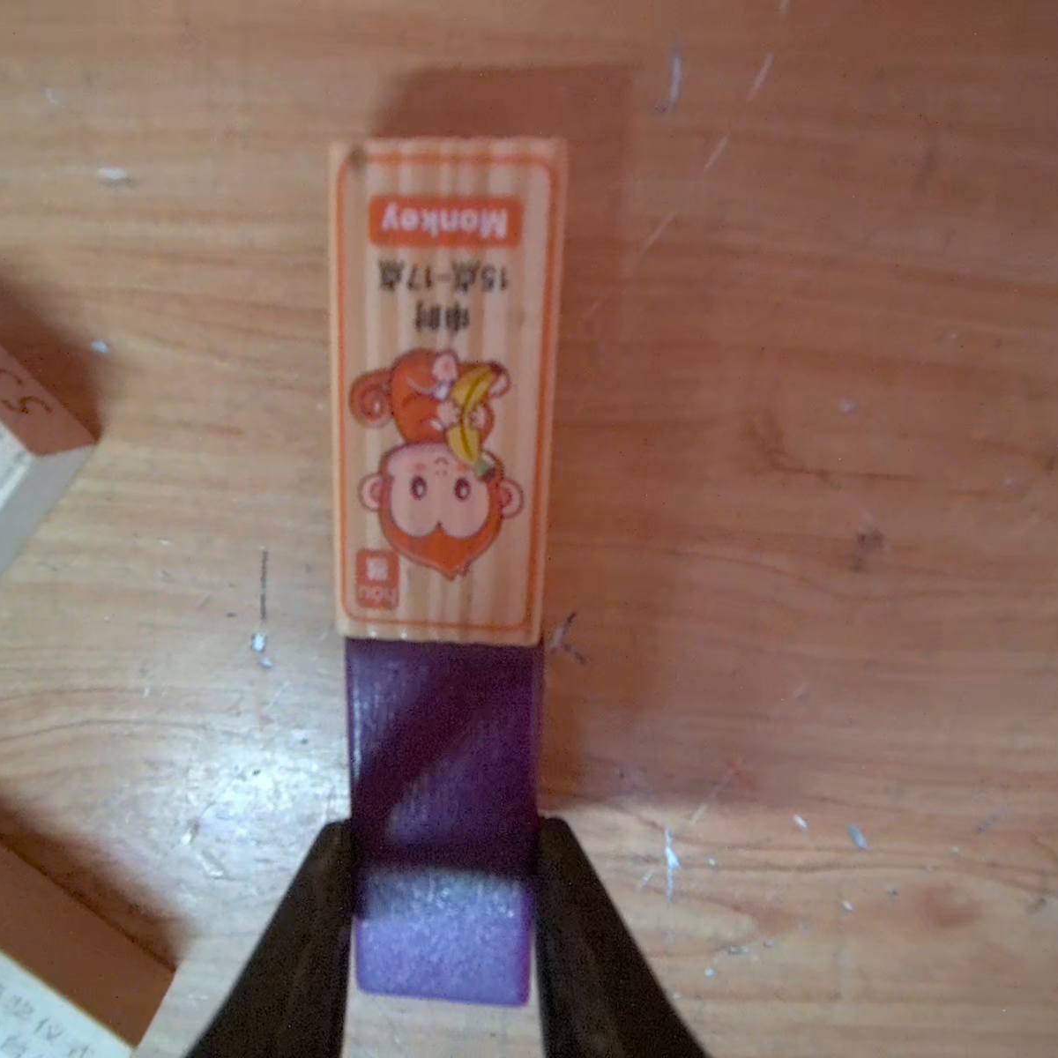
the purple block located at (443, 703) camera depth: 3.3 inches
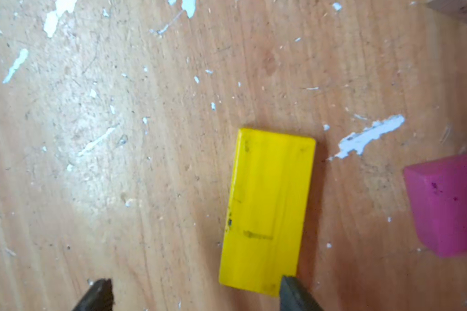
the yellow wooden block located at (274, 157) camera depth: 4.7 inches
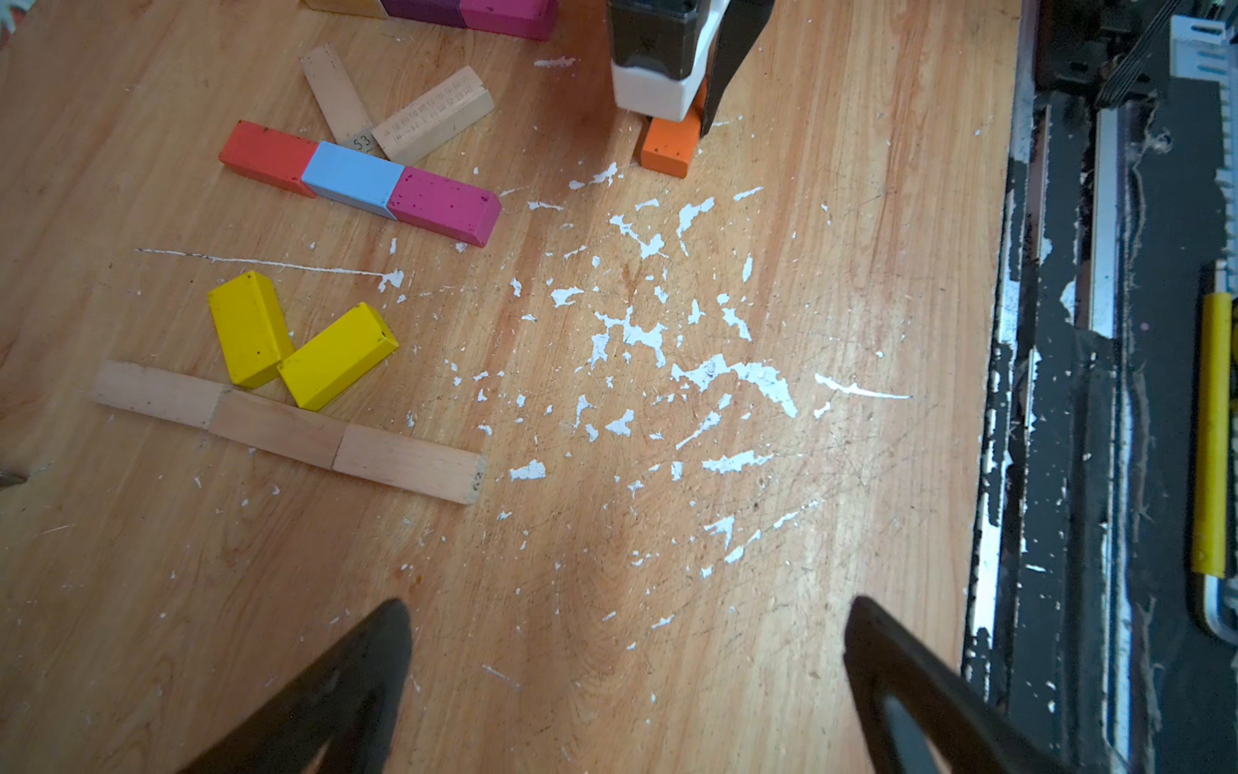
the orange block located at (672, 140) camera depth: 10.3 inches
